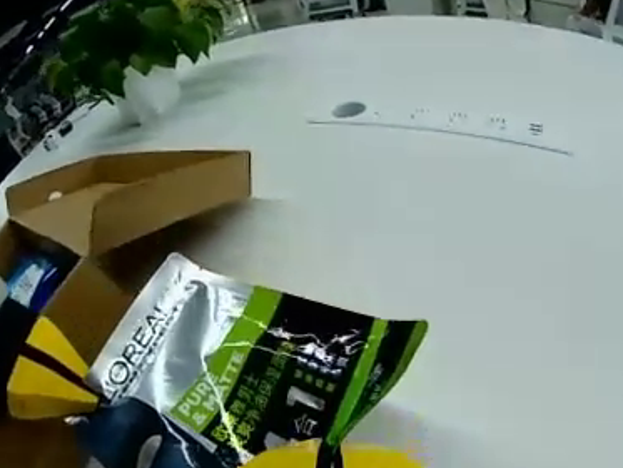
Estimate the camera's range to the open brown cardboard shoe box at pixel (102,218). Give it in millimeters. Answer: 181 millimeters.
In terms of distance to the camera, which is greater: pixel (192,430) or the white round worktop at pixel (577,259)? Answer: The more distant is the white round worktop at pixel (577,259).
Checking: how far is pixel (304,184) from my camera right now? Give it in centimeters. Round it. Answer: Close to 32 centimeters.
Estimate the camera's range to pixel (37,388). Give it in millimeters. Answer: I'd estimate 108 millimeters.
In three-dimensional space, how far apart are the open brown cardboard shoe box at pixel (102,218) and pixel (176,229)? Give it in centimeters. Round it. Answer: It comes to 15 centimeters.
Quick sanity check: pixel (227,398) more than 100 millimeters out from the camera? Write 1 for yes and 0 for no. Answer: 1
